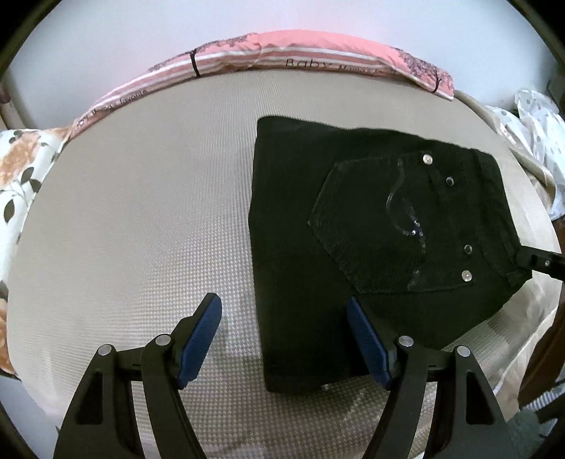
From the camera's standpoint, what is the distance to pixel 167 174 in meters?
0.212

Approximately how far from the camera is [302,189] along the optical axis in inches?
6.43

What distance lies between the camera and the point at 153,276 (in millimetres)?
161

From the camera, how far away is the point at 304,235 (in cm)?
15.2

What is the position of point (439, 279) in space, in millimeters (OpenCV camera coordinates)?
(116, 31, 130)

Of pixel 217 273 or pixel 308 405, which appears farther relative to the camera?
pixel 217 273

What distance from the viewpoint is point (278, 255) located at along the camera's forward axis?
14.7 centimetres

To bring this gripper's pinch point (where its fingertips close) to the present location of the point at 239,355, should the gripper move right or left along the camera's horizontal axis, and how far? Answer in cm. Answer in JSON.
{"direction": "left", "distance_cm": 3.1}

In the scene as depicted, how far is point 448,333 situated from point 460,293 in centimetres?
3.3

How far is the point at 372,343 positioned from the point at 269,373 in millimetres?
73

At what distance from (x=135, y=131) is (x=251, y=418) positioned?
400 mm

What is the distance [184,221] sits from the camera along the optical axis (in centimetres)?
18.5

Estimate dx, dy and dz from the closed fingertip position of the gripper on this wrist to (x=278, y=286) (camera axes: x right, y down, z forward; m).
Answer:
(-0.004, -0.003, 0.009)

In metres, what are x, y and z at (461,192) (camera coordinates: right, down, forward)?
(0.163, -0.042, 0.148)

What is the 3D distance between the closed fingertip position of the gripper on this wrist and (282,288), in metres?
0.008

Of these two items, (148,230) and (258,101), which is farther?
(258,101)

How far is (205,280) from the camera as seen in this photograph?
161 millimetres

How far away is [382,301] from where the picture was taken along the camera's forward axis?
13.0 cm

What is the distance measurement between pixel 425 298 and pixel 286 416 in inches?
4.91

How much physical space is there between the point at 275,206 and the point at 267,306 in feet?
0.241

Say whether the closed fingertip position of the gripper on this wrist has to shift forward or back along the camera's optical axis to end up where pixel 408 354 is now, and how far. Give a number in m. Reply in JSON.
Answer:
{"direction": "back", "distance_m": 0.068}

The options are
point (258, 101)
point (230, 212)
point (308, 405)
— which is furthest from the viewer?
point (258, 101)

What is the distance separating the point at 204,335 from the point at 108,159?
321mm

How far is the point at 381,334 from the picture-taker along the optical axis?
3.08 inches

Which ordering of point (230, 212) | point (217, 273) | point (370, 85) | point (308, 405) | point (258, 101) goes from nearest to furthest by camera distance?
point (308, 405), point (217, 273), point (230, 212), point (258, 101), point (370, 85)

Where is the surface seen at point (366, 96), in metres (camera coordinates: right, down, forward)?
(0.149, -0.256, 0.310)

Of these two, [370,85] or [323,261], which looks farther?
[370,85]
